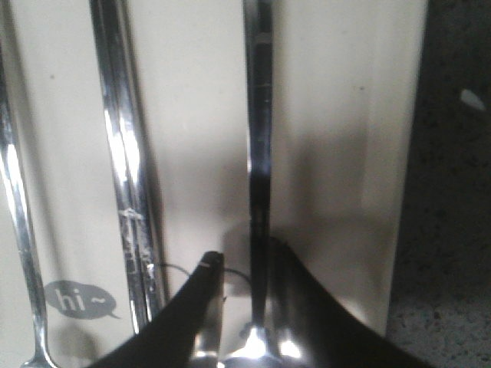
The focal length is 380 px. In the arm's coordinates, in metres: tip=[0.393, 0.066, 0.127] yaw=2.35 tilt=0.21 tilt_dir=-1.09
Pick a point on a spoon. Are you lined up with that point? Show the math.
Spoon: at (26, 238)
Where the gripper would land: (258, 263)
Error right in the picture ~ -0.088 m
Error up in the picture ~ 0.004 m
Picture right, in the arm's axes = (cos(yaw), sin(yaw)) = (cos(2.35), sin(2.35)) = (-0.703, 0.711)
Picture up, in the arm's axes = (-sin(yaw), cos(yaw)) = (-0.711, -0.703)
Move = error right * picture right + error up * picture up = -0.088 * (-0.703, 0.711) + 0.004 * (-0.711, -0.703) = (0.059, -0.065) m
New position = tip + move = (0.393, 0.066) + (0.059, -0.065) = (0.452, 0.001) m
Length of the move = sqrt(0.059**2 + (-0.065)**2) = 0.088 m
Lined up (within 0.02 m)? 0.088 >= 0.02, so no
